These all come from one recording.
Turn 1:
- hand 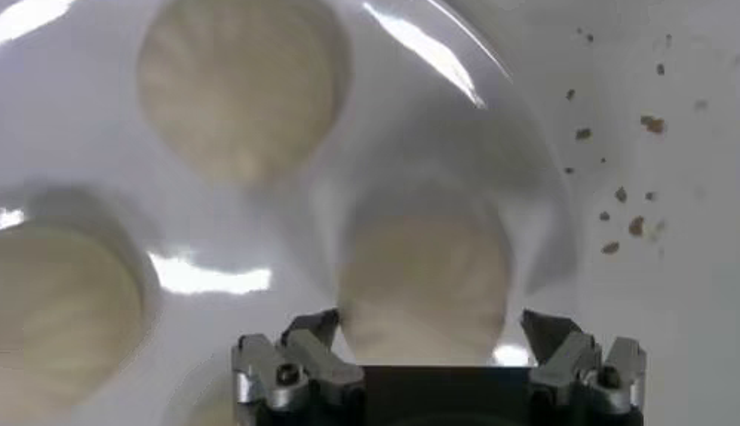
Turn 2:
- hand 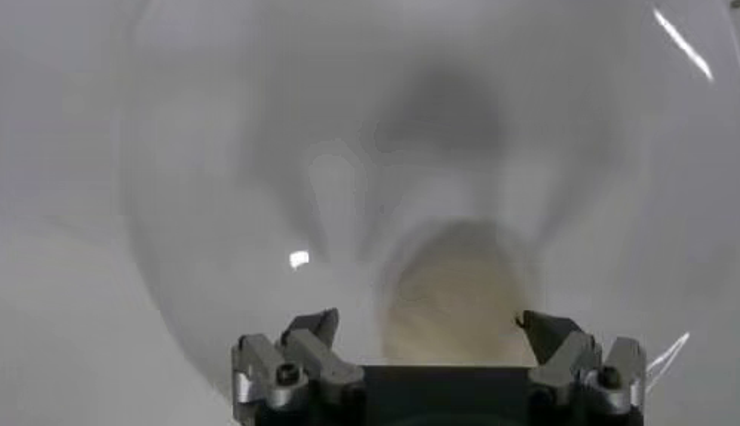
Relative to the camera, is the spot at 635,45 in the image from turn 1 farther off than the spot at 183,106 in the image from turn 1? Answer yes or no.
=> yes
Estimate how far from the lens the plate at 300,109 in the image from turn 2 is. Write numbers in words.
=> twenty-five centimetres
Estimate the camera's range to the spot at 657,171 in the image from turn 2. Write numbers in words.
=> twenty-six centimetres
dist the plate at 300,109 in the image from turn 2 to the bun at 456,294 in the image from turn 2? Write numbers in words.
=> thirteen centimetres
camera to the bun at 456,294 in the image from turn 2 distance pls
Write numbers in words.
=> twenty-six centimetres
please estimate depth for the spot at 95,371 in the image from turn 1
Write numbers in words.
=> twenty-one centimetres
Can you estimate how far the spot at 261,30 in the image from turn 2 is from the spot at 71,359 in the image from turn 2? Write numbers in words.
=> twenty centimetres
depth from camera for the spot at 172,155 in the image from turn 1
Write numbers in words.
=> twenty-three centimetres
